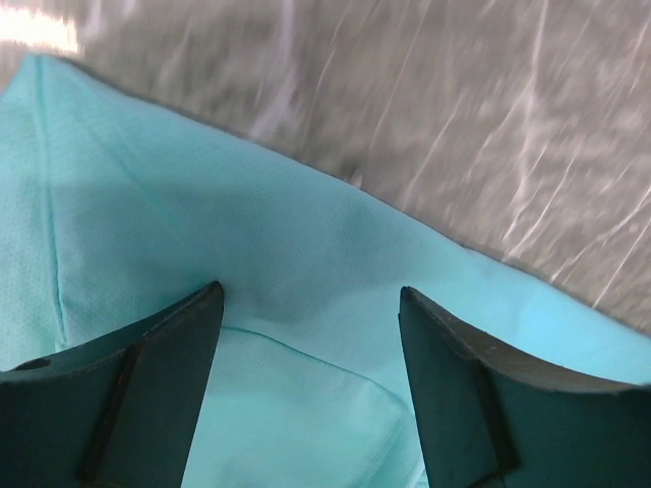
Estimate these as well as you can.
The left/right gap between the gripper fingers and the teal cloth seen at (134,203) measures 55 millimeters to the left.
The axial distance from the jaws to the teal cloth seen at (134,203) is 10 millimeters.
